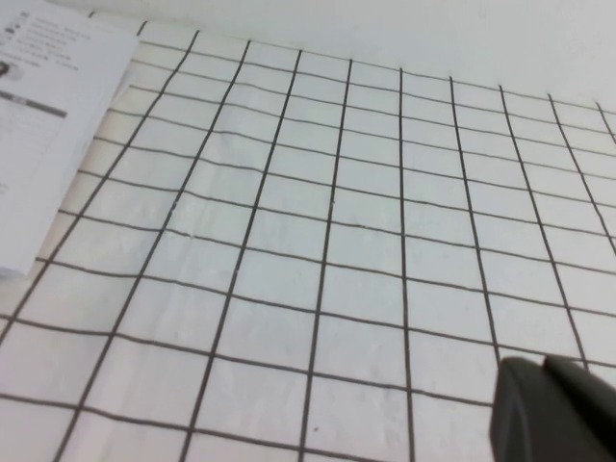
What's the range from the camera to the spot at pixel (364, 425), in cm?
The depth is 26.9 cm.
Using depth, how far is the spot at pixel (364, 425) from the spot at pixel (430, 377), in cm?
The distance is about 4.7 cm.
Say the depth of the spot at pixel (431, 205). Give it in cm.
40.2 cm.
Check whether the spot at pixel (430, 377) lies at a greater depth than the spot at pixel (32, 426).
yep
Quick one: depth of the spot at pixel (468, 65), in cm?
Somewhere near 55.2 cm.
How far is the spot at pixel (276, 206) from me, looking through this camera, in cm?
Its depth is about 37.5 cm.
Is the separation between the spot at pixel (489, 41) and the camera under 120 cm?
yep
